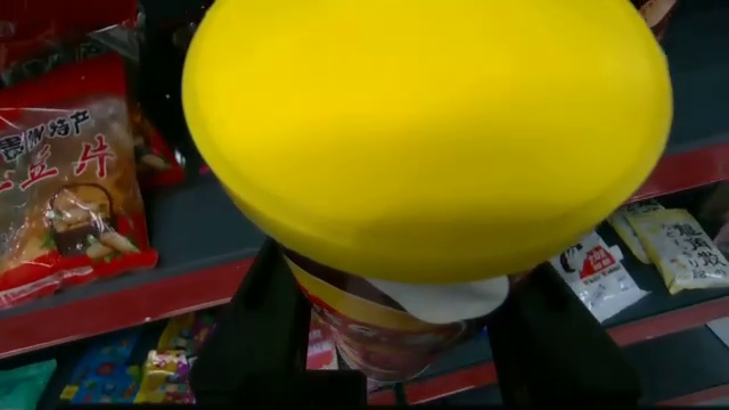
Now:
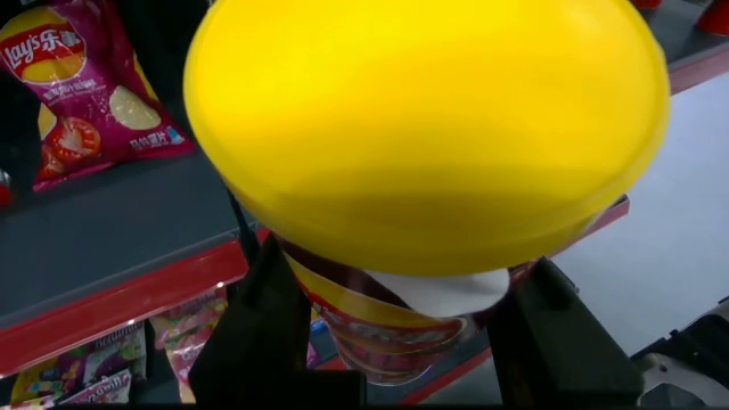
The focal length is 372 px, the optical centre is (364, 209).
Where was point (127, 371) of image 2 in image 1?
hidden
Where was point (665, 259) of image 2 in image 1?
out of view
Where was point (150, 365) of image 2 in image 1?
hidden
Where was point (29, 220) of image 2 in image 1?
[192, 196]
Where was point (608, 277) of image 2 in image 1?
out of view
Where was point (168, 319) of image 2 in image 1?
hidden
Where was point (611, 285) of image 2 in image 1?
out of view
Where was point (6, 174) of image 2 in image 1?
[182, 159]
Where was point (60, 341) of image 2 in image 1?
[201, 298]
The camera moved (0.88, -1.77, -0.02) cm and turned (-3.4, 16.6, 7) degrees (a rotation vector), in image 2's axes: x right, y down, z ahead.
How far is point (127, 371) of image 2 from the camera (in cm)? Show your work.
In image 1: hidden, so can't triangulate
Depth by eye ≈ 62.8 cm
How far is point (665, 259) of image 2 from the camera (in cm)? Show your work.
In image 1: out of view, so can't triangulate
Depth by eye ≈ 149.7 cm
